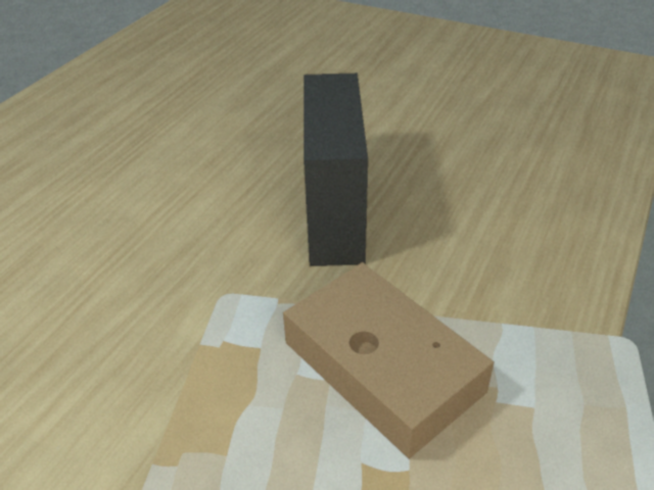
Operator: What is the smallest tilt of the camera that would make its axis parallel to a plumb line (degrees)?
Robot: 48
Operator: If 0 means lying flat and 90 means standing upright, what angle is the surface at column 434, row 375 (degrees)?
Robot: 0
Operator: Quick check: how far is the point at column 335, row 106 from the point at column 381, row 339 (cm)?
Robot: 20.5
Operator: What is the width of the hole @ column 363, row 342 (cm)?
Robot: 2.1
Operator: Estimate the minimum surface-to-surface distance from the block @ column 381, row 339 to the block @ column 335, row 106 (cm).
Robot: 3.4
